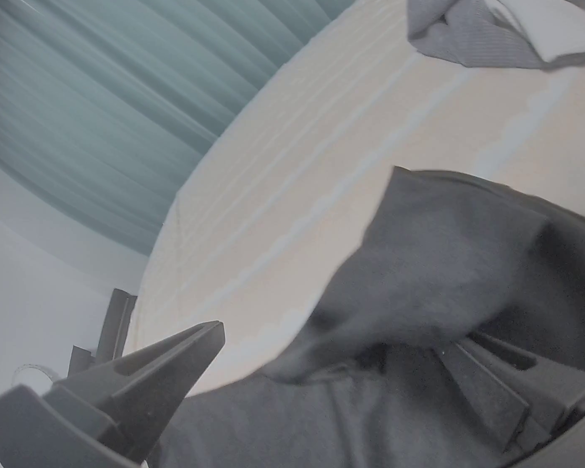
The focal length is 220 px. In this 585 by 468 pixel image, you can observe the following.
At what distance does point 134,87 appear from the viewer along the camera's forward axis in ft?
3.196

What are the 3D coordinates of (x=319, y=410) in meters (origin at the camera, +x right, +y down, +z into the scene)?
(0.014, 0.105, 0.110)

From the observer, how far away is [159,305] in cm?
48.9

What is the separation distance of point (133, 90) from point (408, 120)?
1554 millimetres

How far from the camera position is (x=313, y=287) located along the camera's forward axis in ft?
0.515

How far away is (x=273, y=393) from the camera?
5.48 inches

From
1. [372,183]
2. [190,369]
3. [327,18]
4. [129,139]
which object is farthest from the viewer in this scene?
[129,139]

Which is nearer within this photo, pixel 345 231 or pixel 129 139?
pixel 345 231

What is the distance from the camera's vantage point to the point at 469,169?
99 mm

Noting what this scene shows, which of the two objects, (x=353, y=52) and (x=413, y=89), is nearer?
(x=413, y=89)

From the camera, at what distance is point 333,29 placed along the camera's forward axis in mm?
523

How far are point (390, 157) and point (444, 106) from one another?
62 millimetres

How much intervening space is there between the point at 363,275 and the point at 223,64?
1.342m

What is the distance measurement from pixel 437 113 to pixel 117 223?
2.417m

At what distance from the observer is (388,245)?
0.358 ft

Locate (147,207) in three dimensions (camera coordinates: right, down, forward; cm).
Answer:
(-125.4, -19.9, 168.9)

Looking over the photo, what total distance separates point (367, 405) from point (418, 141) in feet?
0.564

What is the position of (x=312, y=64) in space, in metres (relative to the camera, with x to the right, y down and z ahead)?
(0.041, -0.420, 0.447)

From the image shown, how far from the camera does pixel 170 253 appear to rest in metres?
0.609

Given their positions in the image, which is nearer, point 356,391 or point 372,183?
point 356,391

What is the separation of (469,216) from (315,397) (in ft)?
0.433

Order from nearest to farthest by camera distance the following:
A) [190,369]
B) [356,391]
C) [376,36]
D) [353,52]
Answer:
[190,369]
[356,391]
[376,36]
[353,52]

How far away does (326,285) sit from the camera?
5.72 inches
